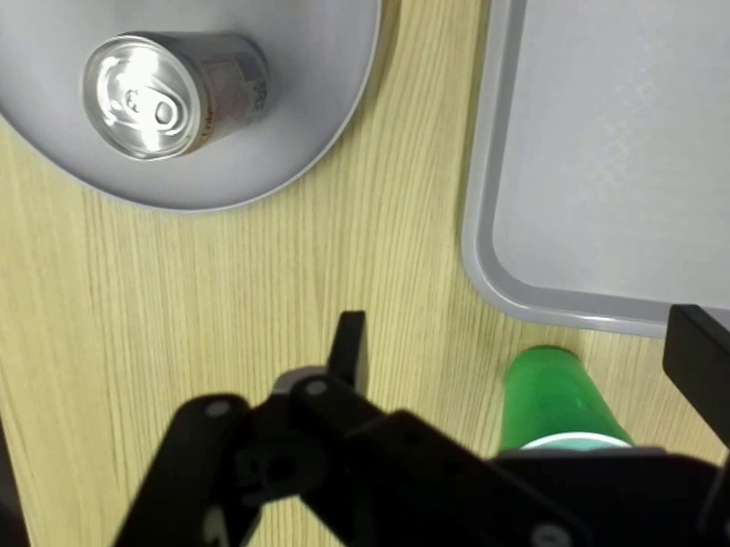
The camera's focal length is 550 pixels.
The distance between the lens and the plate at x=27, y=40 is 34.1 cm.
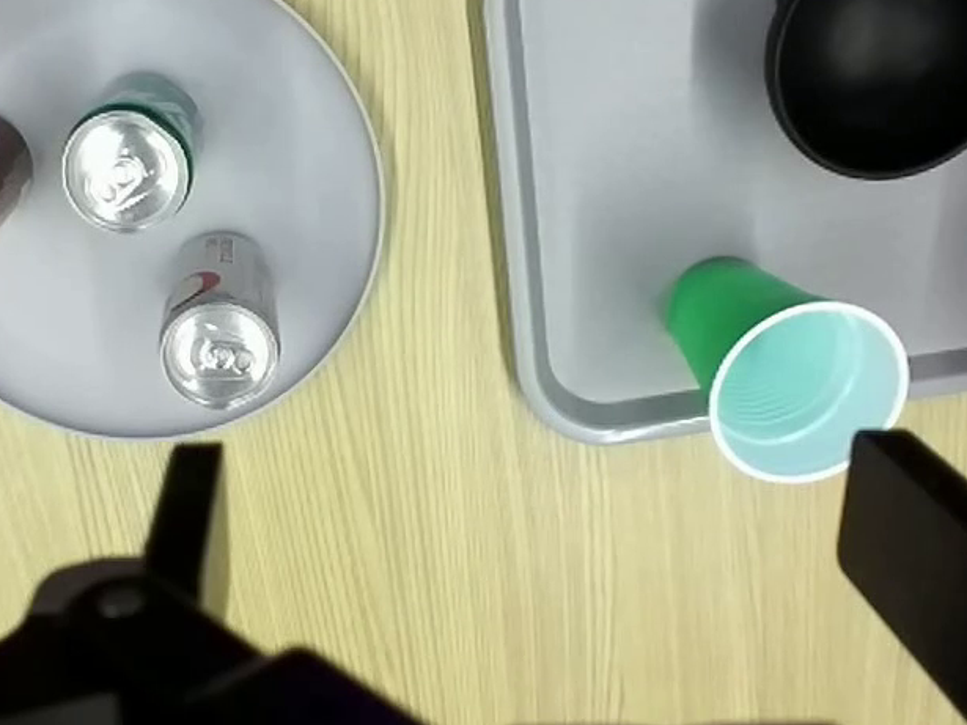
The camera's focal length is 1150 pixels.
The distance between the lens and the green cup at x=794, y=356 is 60.7 cm.
